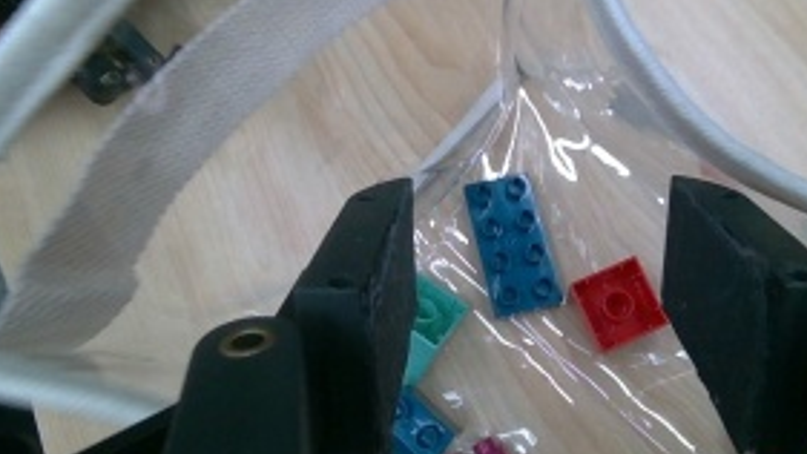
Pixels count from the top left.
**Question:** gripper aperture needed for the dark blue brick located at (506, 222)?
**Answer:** 0.029 metres

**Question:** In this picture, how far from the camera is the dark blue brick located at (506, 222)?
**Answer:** 0.286 metres

